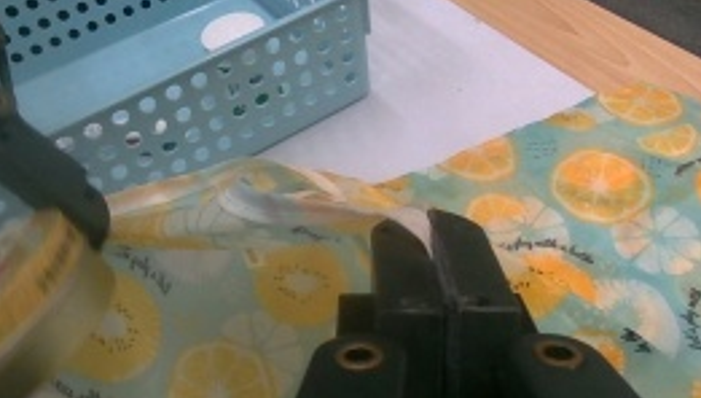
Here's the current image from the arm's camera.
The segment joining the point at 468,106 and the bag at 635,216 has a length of 5.0 inches.
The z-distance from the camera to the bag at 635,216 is 11.6 inches.
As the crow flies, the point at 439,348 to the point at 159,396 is 8.0 inches.
